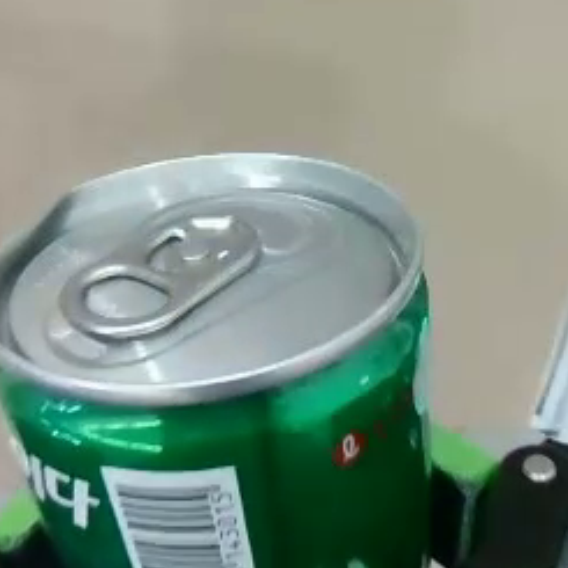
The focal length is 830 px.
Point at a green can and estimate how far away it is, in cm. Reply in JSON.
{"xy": [202, 332], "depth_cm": 10.2}
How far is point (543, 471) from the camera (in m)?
0.109
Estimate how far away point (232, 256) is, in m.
0.113
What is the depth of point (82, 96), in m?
0.378
